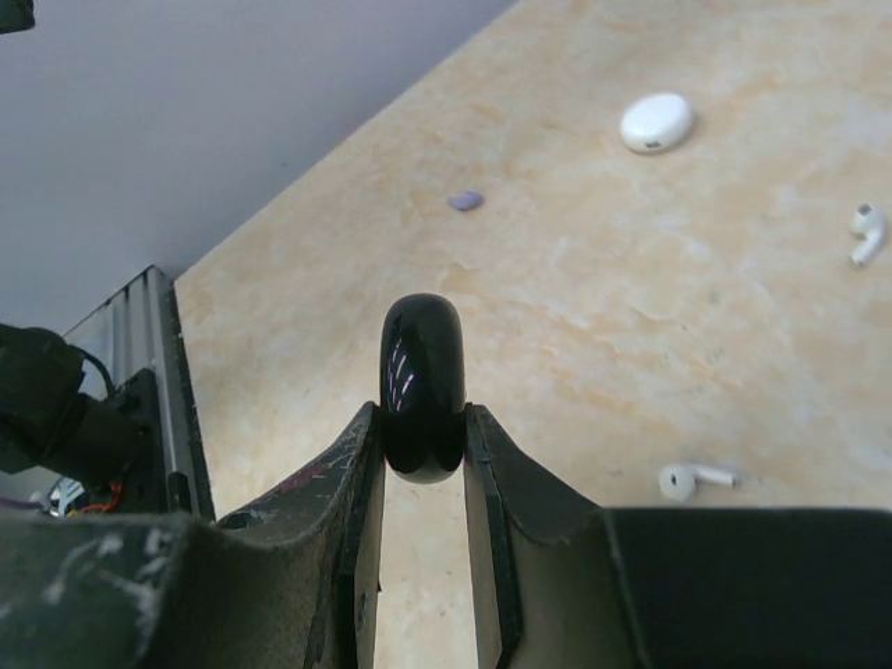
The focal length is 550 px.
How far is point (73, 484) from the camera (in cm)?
48.1
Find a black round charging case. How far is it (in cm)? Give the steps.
Location: (421, 365)
Edge pixels: (420, 293), (424, 481)
Apparent size = √((424 - 420)² + (481 - 293)²) = 188 px
Real size ≈ 4.8 cm
Distance from the camera = focal length × real size / apparent size = 550 × 4.8 / 188 = 14.0 cm
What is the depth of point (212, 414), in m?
0.46
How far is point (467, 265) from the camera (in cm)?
41.3
